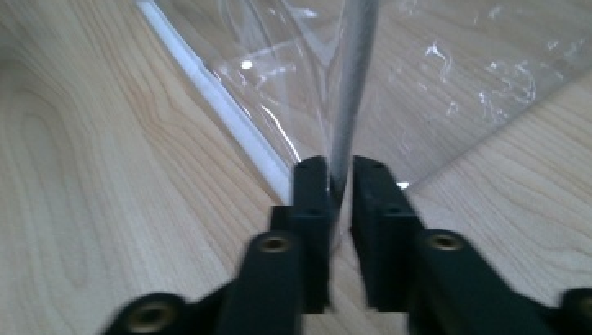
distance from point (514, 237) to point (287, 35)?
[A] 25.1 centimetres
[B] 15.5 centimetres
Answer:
B
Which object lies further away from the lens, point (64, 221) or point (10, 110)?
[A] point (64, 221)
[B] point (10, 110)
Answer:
B
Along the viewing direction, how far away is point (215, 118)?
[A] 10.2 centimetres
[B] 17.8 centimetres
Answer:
B
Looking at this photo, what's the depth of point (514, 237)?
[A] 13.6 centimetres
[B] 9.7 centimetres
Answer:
A
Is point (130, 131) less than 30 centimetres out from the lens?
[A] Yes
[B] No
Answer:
A
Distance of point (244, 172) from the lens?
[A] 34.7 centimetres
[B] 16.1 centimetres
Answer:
B
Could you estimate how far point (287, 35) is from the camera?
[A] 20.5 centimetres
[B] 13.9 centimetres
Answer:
A
